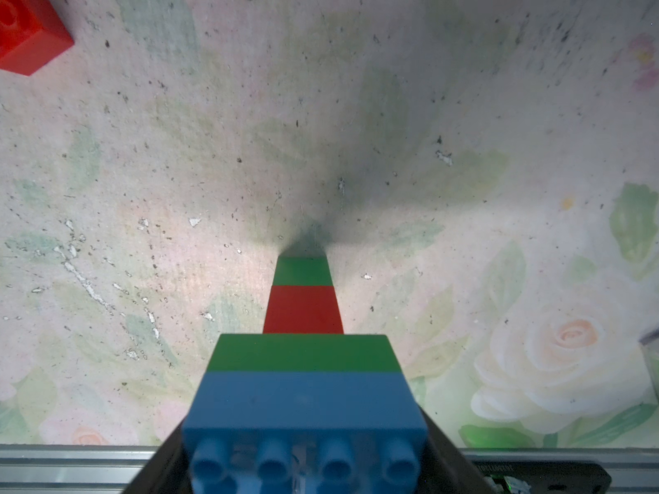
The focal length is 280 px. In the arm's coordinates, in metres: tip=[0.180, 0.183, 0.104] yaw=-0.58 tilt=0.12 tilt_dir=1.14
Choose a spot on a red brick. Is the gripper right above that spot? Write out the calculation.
Red brick: pixel (304, 309)
Going straight down, the gripper lands at: (301, 285)
Gap right in the picture ≈ 0.002 m
Gap up in the picture ≈ 0.017 m, ignoring height (the point only appears below the landing spot because of the viewpoint)
Picture right, in the arm's axes = (cos(yaw), sin(yaw)) = (cos(-0.58), sin(-0.58)) = (0.836, -0.548)
Picture up, in the arm's axes = (-sin(yaw), cos(yaw)) = (0.548, 0.836)
Move = gap right · picture right + gap up · picture up = 0.002 · (0.836, -0.548) + 0.017 · (0.548, 0.836) = (0.011, 0.013) m
Target = tip + move = (0.180, 0.183) + (0.011, 0.013) = (0.191, 0.196) m
Length of the move = √(0.011² + 0.013²) = 0.017 m
Lined up (within 0.02 m)? 0.017 < 0.02, so yes
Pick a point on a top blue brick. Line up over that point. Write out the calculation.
Top blue brick: pixel (304, 402)
Going straight down, the gripper lands at: (301, 285)
Gap right in the picture ≈ 0.002 m
Gap up in the picture ≈ 0.024 m, ignoring height (the point only appears below the landing spot because of the viewpoint)
Picture right, in the arm's axes = (cos(yaw), sin(yaw)) = (cos(-0.58), sin(-0.58)) = (0.836, -0.548)
Picture up, in the arm's axes = (-sin(yaw), cos(yaw)) = (0.548, 0.836)
Move = gap right · picture right + gap up · picture up = 0.002 · (0.836, -0.548) + 0.024 · (0.548, 0.836) = (0.015, 0.019) m
Target = tip + move = (0.180, 0.183) + (0.015, 0.019) = (0.195, 0.202) m
Length of the move = √(0.015² + 0.019²) = 0.024 m
Lined up before moving (within 0.02 m)? 0.024 ≥ 0.02, so no
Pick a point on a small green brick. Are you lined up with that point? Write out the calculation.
Small green brick: pixel (302, 271)
Going straight down, the gripper lands at: (301, 285)
Gap right in the picture ≈ 0.001 m
Gap up in the picture ≈ 0.019 m
Picture right, in the arm's axes = (cos(yaw), sin(yaw)) = (cos(-0.58), sin(-0.58)) = (0.836, -0.548)
Picture up, in the arm's axes = (-sin(yaw), cos(yaw)) = (0.548, 0.836)
Move = gap right · picture right + gap up · picture up = 0.001 · (0.836, -0.548) + 0.019 · (0.548, 0.836) = (0.011, 0.015) m
Target = tip + move = (0.180, 0.183) + (0.011, 0.015) = (0.191, 0.198) m
Length of the move = √(0.011² + 0.015²) = 0.019 m
Lined up (within 0.02 m)? 0.019 < 0.02, so yes
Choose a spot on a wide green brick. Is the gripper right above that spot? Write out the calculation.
Wide green brick: pixel (304, 353)
Going straight down, the gripper lands at: (301, 285)
Gap right in the picture ≈ 0.002 m
Gap up in the picture ≈ 0.025 m, ignoring height (the point only appears below the landing spot because of the viewpoint)
Picture right, in the arm's axes = (cos(yaw), sin(yaw)) = (cos(-0.58), sin(-0.58)) = (0.836, -0.548)
Picture up, in the arm's axes = (-sin(yaw), cos(yaw)) = (0.548, 0.836)
Move = gap right · picture right + gap up · picture up = 0.002 · (0.836, -0.548) + 0.025 · (0.548, 0.836) = (0.015, 0.020) m
Target = tip + move = (0.180, 0.183) + (0.015, 0.020) = (0.195, 0.203) m
Length of the move = √(0.015² + 0.020²) = 0.025 m
Lined up (within 0.02 m)? 0.025 ≥ 0.02, so no
